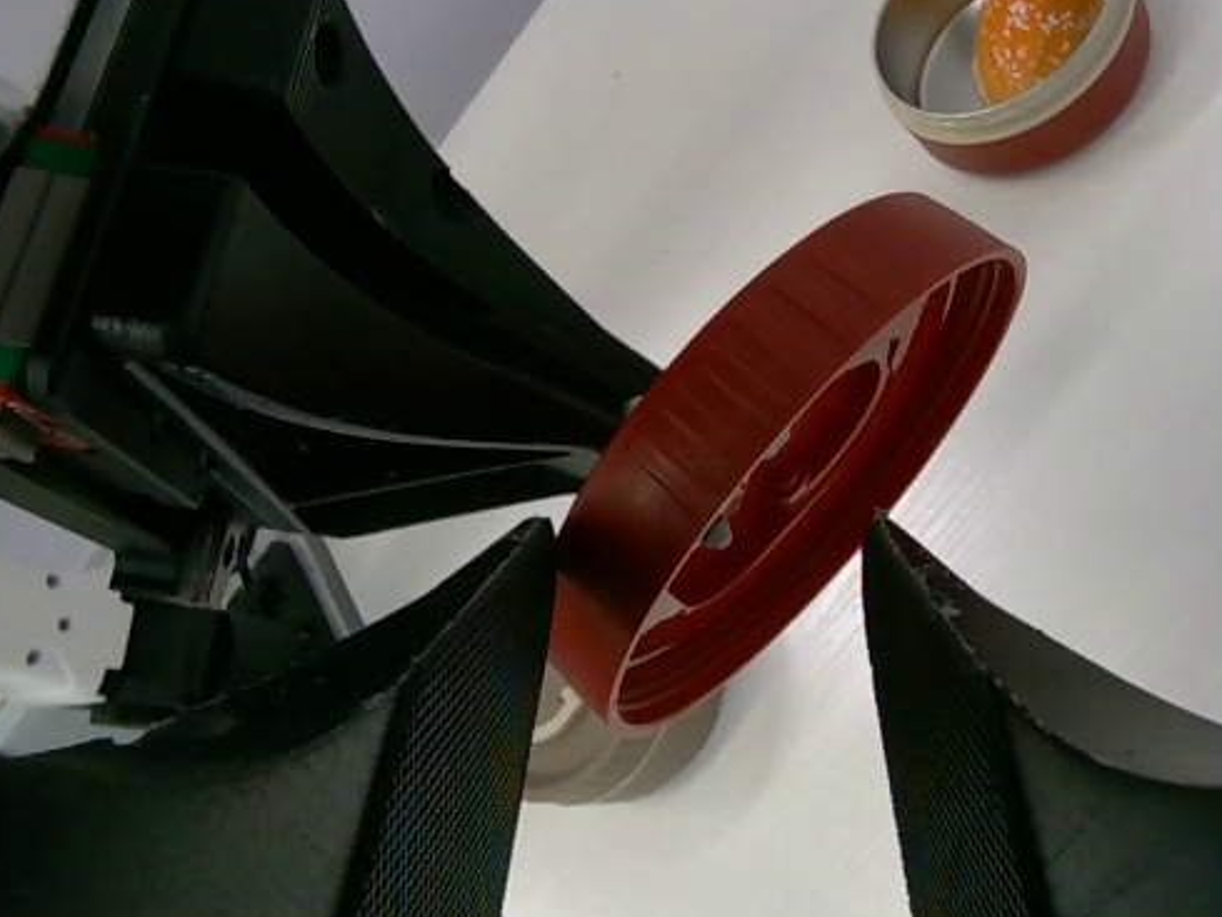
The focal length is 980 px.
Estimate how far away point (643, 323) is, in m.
0.556
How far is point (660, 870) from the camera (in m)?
0.438
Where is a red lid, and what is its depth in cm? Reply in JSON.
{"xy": [875, 283], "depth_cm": 14.1}
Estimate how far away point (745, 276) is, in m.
0.524
